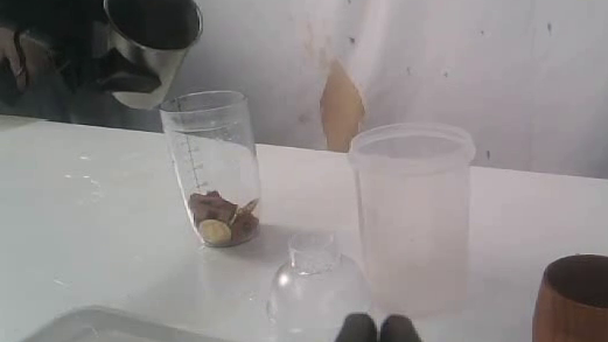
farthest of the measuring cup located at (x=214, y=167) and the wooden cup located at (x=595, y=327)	The measuring cup
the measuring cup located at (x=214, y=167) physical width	8.1 centimetres
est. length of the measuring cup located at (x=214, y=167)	16.0 centimetres
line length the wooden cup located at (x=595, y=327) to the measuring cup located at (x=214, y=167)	37.7 centimetres
